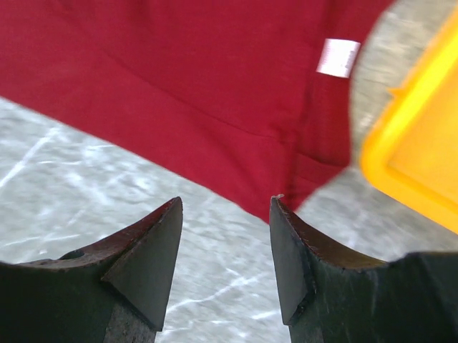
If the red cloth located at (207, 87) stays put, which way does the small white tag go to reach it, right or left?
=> left
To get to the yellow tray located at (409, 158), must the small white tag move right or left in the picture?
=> right
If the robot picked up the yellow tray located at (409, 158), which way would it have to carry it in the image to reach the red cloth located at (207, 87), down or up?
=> up
